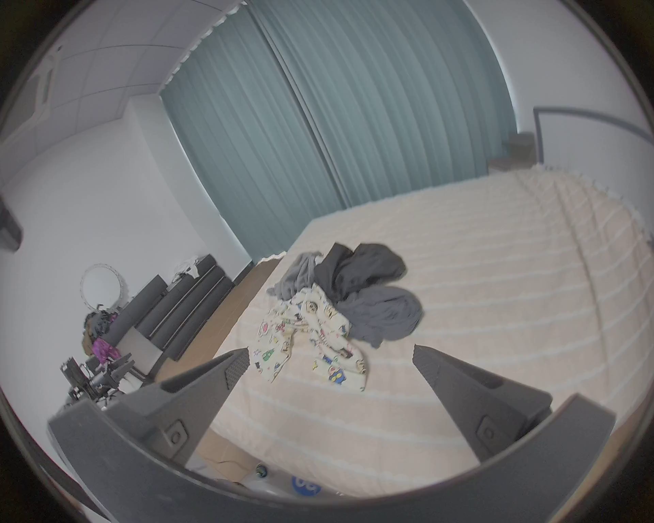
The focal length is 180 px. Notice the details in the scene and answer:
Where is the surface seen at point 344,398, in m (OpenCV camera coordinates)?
(0.038, 0.293, 0.318)

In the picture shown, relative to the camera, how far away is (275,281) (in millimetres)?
902

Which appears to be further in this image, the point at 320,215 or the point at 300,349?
the point at 320,215

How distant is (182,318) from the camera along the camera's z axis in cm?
146.9

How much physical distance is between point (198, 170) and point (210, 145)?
16.12 inches

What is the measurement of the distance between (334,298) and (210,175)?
2.229m

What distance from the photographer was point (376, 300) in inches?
18.71

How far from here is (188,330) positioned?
1480mm

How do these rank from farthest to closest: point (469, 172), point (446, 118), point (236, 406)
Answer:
point (469, 172) → point (446, 118) → point (236, 406)

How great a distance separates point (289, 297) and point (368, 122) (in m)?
1.438

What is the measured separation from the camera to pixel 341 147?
4.445 ft

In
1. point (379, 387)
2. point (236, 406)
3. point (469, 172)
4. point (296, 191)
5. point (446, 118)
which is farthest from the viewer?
point (296, 191)

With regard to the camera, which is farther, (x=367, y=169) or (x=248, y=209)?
(x=248, y=209)

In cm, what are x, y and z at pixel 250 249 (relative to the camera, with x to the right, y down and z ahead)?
(-108.7, -17.3, 237.0)

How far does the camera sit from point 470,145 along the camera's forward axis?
1026mm

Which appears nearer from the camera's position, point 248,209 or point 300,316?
point 300,316

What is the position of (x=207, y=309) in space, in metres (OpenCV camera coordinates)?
(-1.370, 0.551, 1.751)

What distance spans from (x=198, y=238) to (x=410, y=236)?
2.207 metres

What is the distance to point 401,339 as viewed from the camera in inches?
15.03

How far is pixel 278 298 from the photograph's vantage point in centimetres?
66.7

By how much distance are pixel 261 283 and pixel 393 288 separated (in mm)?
1744

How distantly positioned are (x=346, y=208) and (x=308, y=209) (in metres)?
0.408

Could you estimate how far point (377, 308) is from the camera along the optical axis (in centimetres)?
43.0
